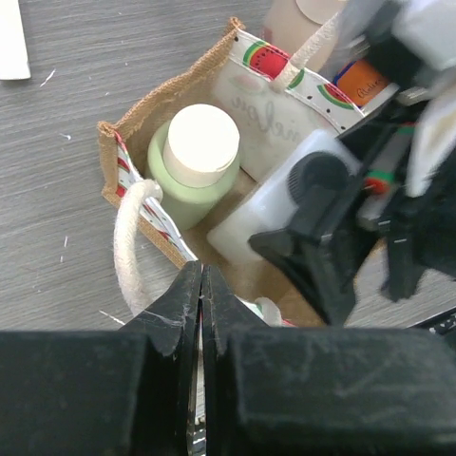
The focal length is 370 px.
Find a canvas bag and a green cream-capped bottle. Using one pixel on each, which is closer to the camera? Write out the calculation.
Canvas bag: pixel (227, 80), depth ~ 31.3 cm
Green cream-capped bottle: pixel (193, 159), depth ~ 23.5 cm
Comparison: 23.5 < 31.3
Answer: green cream-capped bottle
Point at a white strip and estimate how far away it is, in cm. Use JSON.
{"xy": [6, 28], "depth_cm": 36.1}
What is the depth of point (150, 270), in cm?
37.1
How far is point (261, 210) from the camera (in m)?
0.220
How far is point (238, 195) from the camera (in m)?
0.403
